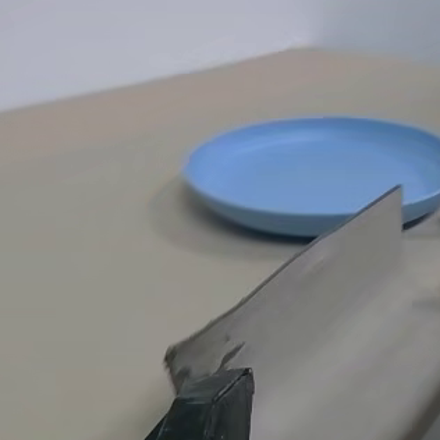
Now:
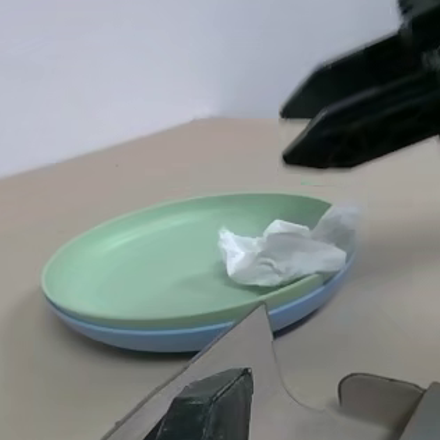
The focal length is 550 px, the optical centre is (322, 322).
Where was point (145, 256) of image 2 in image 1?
[262, 161]
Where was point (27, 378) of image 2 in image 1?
[170, 247]
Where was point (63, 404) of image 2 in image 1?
[205, 269]
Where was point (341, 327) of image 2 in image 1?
out of view
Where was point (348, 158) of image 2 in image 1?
moved
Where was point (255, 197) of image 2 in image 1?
[364, 117]
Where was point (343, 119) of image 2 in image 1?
moved
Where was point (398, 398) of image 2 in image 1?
out of view
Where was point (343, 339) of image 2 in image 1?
out of view
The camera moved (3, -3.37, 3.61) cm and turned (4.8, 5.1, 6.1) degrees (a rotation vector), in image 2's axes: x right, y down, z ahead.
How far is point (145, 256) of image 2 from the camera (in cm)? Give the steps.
Same point in image 1: (262, 161)
Lens distortion: small
Without the rotation = (262, 161) rotated by (-4.8, -5.1, -6.1) degrees = (199, 218)
Parallax in x = 199 − 145 = 54 px
Pixels from centre = 199 − 322 = -123 px
Depth = (focal length × move right − pixels from centre × move ahead) / parallax = (550 × 3 − (-123) × 3.61) / 54 = (1650 − (-444.03)) / 54 = 2094.03 / 54 = 38.8 cm
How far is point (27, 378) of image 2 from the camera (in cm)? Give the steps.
Same point in image 1: (170, 247)
Lens distortion: too large to triangulate
Depth by eye ≈ 27.2 cm
